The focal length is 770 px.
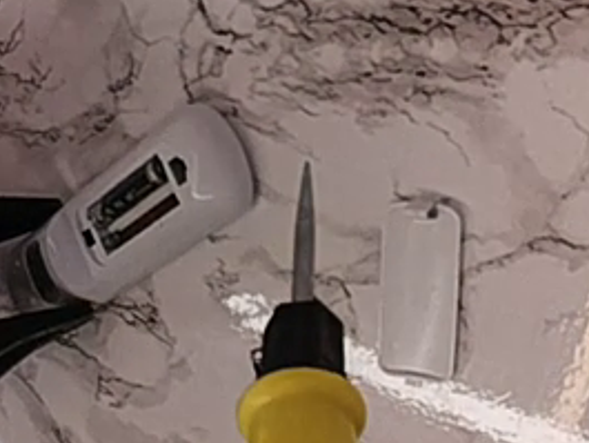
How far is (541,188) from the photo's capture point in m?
0.232

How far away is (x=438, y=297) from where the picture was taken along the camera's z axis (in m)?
0.251

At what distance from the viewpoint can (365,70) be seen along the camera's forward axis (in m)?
0.258

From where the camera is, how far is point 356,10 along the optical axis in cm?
25.7

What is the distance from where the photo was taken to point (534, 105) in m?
0.230

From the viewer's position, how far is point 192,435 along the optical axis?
0.314 m

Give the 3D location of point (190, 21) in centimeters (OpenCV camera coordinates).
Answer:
(-4.1, -7.8, 29.2)

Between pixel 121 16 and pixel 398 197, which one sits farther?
pixel 121 16

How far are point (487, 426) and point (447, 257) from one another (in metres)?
0.060

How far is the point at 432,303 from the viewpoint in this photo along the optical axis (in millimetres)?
253

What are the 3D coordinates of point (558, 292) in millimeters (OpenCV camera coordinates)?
(83, 23, 232)

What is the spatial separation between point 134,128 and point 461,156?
14.0 cm

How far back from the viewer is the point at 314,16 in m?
0.265

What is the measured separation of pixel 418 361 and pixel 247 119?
0.354 feet

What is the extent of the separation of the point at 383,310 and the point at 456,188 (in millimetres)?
49

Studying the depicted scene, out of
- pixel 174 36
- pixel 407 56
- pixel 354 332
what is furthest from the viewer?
pixel 174 36

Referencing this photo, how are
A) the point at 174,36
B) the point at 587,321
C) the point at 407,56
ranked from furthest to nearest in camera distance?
1. the point at 174,36
2. the point at 407,56
3. the point at 587,321

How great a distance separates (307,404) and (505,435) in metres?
0.165

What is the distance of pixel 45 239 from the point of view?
315 mm

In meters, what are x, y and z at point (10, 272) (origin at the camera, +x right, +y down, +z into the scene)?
(-0.141, 0.027, 0.363)

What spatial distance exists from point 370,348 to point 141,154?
111mm

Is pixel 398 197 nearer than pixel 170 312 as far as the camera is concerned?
Yes

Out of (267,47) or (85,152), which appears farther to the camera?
(85,152)
